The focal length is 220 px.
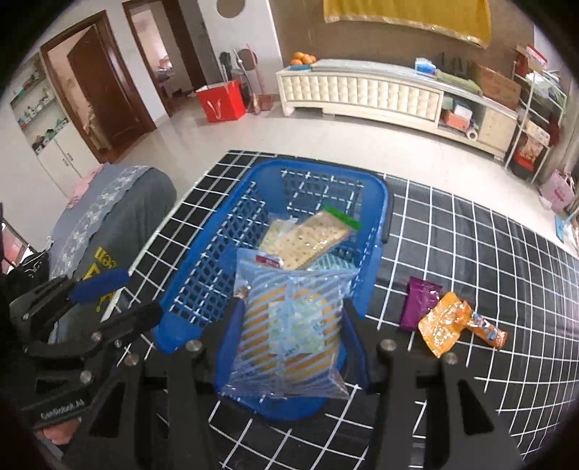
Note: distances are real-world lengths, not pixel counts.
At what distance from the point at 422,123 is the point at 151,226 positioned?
1630 millimetres

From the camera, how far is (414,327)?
246 mm

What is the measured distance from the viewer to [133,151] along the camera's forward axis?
1.99 meters

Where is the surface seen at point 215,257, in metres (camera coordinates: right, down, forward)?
(-0.089, 0.014, 0.255)

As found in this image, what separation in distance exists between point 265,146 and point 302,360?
1439mm

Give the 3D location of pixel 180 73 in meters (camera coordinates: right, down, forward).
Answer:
(-1.892, -2.943, 2.588)

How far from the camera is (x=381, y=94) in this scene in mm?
1111

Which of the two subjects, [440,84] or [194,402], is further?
[440,84]

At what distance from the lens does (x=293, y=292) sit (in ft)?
0.37

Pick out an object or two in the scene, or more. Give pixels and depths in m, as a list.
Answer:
- blue plastic basket [203, 274]: 0.235 m
- purple packet [419, 302]: 0.263 m
- round cake [293, 329]: 0.104 m

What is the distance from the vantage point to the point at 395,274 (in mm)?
300

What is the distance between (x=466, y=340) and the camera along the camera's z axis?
0.22 metres

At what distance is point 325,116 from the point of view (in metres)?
1.46

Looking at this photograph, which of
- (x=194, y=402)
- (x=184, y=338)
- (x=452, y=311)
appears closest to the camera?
(x=194, y=402)

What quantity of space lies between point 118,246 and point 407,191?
0.80 m

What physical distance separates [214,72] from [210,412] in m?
3.67

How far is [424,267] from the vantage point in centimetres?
29.5

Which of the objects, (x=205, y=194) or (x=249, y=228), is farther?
(x=205, y=194)
